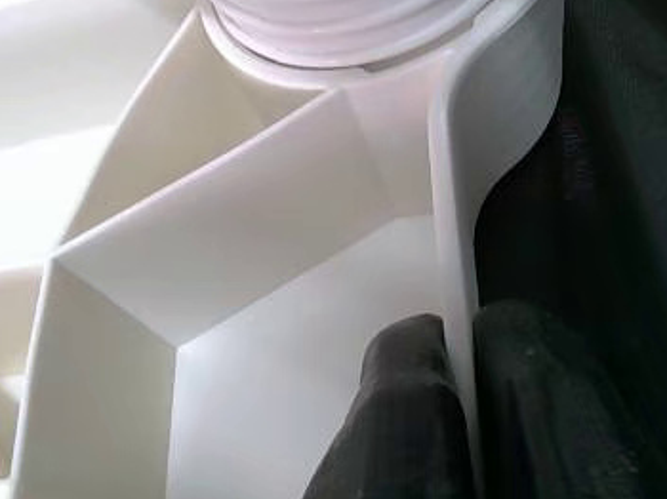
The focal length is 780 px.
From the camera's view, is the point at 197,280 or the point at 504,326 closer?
the point at 504,326

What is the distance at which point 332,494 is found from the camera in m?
0.063

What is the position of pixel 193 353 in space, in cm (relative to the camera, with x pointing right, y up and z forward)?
(-2.5, -1.9, 14.3)

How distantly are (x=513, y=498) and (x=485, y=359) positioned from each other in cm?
1.6

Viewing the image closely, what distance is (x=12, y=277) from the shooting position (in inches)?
5.29

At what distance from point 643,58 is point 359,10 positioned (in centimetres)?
5.4

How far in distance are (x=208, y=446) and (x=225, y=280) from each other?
0.093ft

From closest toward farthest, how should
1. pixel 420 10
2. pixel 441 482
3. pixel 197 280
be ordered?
1. pixel 441 482
2. pixel 420 10
3. pixel 197 280

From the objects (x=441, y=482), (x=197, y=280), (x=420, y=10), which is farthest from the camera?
(x=197, y=280)

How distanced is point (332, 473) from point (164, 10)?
0.116 meters

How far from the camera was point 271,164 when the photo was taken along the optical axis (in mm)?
120

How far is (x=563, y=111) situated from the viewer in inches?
5.07

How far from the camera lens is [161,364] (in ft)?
0.463

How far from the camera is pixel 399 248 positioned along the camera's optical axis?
0.136 metres

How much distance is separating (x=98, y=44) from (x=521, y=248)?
0.328 ft

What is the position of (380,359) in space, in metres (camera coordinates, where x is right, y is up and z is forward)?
(0.005, -0.011, 0.080)

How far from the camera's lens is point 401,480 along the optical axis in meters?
0.060

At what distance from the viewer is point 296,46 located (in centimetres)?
11.5

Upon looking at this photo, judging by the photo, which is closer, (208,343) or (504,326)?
(504,326)

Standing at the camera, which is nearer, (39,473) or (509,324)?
(509,324)

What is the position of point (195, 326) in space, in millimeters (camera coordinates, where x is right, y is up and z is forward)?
(-25, -14, 143)

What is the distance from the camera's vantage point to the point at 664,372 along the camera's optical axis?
0.345 ft
